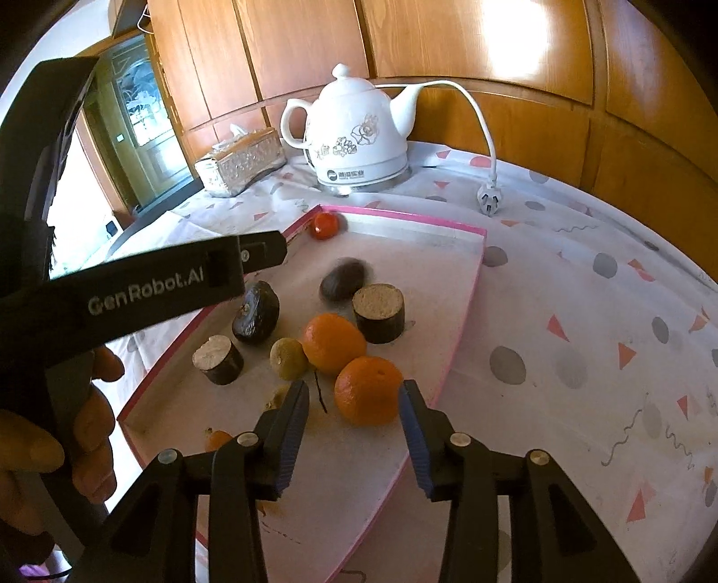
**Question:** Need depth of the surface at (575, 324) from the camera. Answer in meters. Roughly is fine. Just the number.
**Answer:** 0.17

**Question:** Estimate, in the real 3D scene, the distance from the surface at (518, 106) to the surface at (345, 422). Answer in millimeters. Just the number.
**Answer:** 448

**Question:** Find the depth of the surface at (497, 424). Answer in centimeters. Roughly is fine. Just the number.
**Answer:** 14

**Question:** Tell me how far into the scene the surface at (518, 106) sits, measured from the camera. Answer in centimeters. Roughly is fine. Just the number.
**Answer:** 26

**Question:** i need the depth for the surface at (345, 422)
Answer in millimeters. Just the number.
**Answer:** 157

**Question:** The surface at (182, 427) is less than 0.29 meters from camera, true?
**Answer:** Yes.

